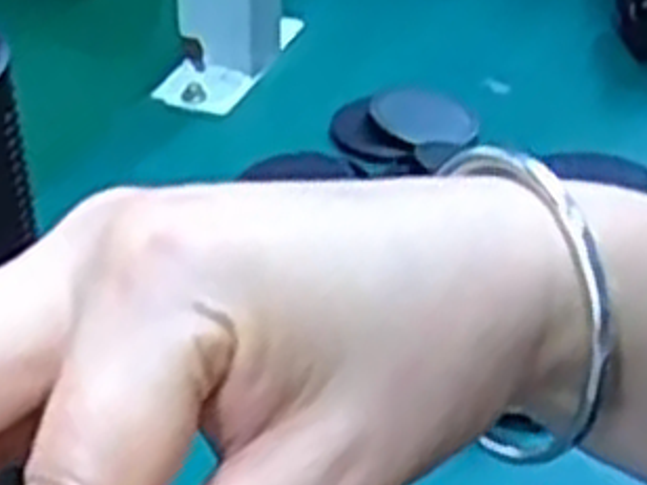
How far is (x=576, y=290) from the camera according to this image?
26.6 centimetres

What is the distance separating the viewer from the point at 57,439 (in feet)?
0.72

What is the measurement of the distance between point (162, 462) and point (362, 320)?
4.0 cm

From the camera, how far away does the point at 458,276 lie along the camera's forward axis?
0.820 ft

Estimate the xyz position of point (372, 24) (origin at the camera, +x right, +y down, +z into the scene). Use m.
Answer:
(0.025, -0.111, 0.754)

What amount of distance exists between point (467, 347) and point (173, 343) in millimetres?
55

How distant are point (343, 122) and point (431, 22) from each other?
0.12 meters

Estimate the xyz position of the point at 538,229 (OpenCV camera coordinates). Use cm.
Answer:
(3.9, -0.2, 26.7)

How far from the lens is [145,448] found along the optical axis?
0.22 meters

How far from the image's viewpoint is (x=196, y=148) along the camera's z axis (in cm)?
66.3

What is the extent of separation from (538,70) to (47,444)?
21.03 inches

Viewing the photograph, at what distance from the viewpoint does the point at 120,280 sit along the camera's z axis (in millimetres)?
223

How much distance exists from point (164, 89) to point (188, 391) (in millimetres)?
493

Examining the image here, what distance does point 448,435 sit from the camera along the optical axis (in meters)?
0.25

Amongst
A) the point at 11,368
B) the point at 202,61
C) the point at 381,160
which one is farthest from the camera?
the point at 202,61

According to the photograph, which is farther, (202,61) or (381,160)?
(202,61)

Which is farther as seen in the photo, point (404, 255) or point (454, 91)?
point (454, 91)

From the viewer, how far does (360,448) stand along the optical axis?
23.8 cm

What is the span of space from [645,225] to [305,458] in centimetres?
9.0

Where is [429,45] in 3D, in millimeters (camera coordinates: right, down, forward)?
(53, -98, 739)

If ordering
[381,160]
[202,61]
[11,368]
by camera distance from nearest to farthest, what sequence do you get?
[11,368] → [381,160] → [202,61]

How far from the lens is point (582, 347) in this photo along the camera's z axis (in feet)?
0.88

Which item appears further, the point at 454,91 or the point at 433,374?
the point at 454,91
